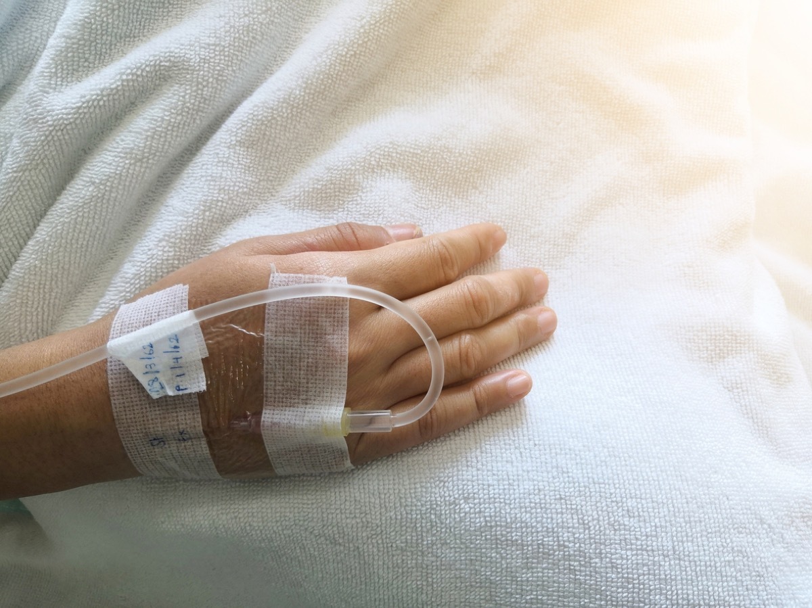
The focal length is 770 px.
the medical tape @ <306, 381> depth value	12.7 inches
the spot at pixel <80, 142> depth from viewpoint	14.2 inches
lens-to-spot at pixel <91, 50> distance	14.4 inches
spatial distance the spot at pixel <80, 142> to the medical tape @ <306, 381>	6.2 inches
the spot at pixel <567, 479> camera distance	12.7 inches
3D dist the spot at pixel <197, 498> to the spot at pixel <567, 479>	6.3 inches
